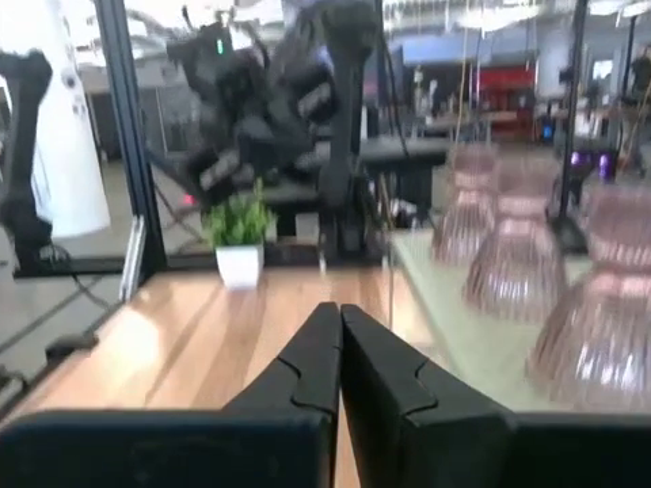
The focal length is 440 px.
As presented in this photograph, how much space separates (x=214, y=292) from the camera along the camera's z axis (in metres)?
0.687

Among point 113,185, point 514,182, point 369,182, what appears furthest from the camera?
point 113,185

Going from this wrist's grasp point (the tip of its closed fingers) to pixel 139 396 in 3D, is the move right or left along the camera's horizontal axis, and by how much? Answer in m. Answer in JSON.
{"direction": "left", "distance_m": 0.193}

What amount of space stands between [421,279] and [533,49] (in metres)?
5.720

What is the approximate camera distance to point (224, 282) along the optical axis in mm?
722

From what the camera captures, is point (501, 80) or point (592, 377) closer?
point (592, 377)

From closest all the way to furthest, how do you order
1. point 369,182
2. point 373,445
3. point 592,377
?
point 373,445
point 592,377
point 369,182

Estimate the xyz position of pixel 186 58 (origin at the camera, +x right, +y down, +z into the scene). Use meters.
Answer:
(-0.134, -0.178, 0.418)

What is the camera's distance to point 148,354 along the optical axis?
0.513 metres

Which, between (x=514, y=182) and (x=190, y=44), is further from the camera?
(x=190, y=44)

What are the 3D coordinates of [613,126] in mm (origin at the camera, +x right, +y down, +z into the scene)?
(2916, -1189, 4666)

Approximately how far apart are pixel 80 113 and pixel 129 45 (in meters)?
3.673

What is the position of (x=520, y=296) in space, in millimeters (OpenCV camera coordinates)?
(121, 33, 283)

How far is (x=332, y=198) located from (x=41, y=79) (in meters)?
0.537

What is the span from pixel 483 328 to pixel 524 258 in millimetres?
54

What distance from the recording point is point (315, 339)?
83 mm

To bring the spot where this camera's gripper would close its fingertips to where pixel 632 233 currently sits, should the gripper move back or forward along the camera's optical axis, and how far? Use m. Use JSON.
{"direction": "forward", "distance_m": 0.076}

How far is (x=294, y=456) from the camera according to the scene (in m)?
0.036

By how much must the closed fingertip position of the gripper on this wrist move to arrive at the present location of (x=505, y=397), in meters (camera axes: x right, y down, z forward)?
(0.078, 0.051, 0.097)

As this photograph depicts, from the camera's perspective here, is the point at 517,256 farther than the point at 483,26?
No

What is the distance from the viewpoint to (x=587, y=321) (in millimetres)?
199

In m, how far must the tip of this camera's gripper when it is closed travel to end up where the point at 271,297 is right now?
0.560

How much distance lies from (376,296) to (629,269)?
0.465 metres

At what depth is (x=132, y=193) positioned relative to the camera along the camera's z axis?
0.738m

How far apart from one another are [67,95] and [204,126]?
4.009 metres

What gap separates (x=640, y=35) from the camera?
4432 millimetres

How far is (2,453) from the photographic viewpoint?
35 millimetres
